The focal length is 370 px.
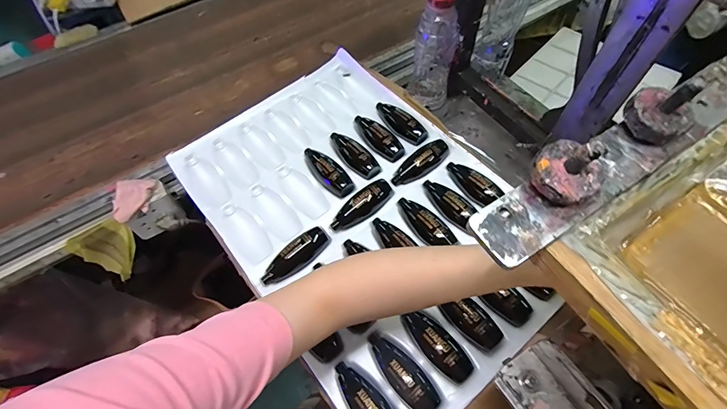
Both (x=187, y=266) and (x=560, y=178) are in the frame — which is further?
(x=187, y=266)

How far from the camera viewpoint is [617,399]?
25.6 centimetres

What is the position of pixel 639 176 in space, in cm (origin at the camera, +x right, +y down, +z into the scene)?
(14.6, -1.5, 19.4)

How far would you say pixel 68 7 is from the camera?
0.87 metres

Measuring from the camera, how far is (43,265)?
643 mm

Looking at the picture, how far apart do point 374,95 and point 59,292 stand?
69.8 cm

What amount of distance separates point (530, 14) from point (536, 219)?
0.96m

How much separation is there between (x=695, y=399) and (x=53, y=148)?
37.55 inches

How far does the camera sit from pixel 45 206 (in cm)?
65.4

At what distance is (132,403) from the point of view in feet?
0.65

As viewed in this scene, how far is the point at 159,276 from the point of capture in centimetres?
130.1

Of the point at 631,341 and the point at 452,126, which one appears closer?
the point at 631,341

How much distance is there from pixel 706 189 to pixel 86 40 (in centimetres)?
116.4

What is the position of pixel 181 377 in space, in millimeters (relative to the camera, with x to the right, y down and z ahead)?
(-109, 104, 220)

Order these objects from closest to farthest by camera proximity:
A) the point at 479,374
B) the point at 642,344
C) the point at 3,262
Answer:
the point at 642,344 < the point at 479,374 < the point at 3,262

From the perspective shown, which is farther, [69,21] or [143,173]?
[69,21]

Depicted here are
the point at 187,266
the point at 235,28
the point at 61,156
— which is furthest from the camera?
the point at 187,266

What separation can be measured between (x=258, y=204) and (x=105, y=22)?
773mm

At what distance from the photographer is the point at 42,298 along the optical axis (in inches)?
27.06

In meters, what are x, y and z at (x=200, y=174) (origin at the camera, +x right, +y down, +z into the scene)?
(-0.261, -0.049, 0.587)

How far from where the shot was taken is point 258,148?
1.994 feet

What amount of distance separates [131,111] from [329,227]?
540 mm

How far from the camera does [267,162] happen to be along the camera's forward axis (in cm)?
58.8
